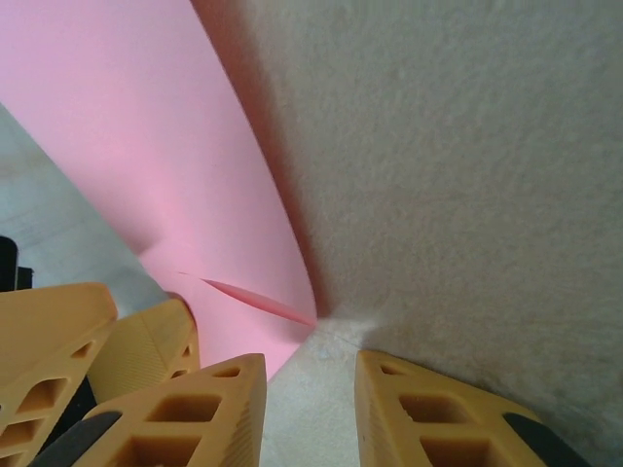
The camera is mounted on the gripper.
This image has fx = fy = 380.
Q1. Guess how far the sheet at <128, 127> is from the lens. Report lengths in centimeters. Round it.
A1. 11 cm

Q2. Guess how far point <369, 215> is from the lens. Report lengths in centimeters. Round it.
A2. 7 cm

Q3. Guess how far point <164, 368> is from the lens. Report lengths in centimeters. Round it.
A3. 15 cm

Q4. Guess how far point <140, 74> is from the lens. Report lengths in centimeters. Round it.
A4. 10 cm

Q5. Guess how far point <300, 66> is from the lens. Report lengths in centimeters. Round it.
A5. 6 cm

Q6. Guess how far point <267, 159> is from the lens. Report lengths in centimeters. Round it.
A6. 8 cm

